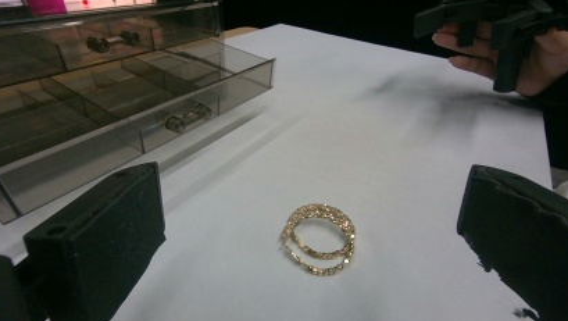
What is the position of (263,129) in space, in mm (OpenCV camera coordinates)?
(-21, -30, 300)

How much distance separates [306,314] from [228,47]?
254mm

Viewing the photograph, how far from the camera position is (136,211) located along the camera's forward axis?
74 millimetres

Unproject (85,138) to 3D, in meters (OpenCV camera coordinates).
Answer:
(-0.111, -0.012, 0.166)

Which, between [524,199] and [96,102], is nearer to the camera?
[524,199]

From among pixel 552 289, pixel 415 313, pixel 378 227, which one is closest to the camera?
pixel 552 289

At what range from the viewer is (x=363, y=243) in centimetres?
19.4

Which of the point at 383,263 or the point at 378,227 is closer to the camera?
the point at 383,263

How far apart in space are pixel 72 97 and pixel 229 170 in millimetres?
124

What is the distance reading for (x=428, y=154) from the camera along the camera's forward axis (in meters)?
0.284

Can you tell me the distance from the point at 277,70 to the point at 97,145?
30.7cm

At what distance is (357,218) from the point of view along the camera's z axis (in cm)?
21.2

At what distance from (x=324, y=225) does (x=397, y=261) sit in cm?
5.0

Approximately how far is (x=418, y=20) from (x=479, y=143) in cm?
15.0

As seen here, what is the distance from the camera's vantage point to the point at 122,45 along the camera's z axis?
0.227 metres

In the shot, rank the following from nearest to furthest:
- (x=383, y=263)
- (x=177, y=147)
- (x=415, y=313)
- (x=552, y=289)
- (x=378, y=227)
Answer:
(x=552, y=289) → (x=415, y=313) → (x=383, y=263) → (x=378, y=227) → (x=177, y=147)

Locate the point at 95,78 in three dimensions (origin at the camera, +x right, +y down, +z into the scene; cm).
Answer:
(-14.0, -6.1, 22.1)

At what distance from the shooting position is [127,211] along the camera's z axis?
0.231 ft

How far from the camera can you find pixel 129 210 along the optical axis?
0.234 ft

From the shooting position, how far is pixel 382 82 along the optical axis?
1.399ft

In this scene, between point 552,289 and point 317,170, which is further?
point 317,170

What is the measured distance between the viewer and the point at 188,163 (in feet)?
0.813

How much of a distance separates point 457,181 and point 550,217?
214 mm
